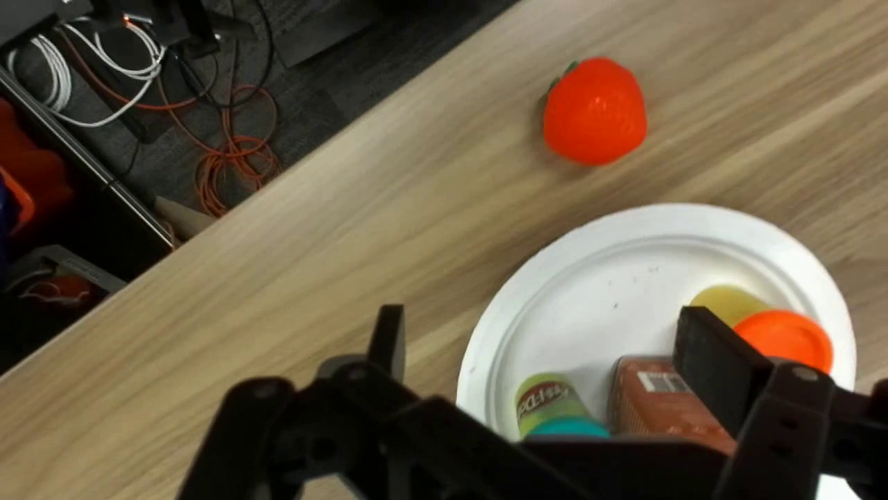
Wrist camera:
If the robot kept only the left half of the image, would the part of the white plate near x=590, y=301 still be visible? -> no
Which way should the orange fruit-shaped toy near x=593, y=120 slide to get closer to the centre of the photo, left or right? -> left
